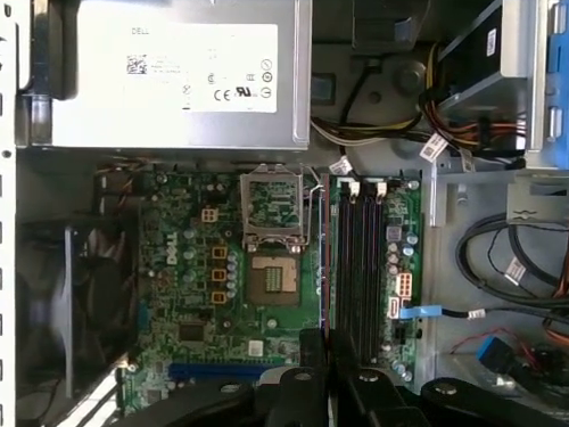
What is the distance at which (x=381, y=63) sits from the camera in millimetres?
362

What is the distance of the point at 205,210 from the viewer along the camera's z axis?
0.36 metres

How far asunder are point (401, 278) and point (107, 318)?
216mm

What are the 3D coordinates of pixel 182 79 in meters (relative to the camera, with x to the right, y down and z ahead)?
(-0.050, -0.066, 0.220)

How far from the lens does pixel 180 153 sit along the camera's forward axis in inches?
10.28

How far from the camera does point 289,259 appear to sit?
1.198 ft

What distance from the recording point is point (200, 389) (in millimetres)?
107

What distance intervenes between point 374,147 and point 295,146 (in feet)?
0.54

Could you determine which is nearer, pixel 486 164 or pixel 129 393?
pixel 486 164

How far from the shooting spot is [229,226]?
36.8 cm

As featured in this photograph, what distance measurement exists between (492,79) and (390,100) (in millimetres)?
143

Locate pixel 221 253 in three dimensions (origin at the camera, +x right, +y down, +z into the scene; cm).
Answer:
(-5.1, 3.2, 36.3)

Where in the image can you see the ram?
(327, 256)

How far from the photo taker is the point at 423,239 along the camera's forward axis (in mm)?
371

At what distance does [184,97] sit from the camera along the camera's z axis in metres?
0.22

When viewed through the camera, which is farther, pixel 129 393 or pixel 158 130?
pixel 129 393

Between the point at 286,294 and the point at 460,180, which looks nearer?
the point at 460,180

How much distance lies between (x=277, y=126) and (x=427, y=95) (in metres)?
0.14
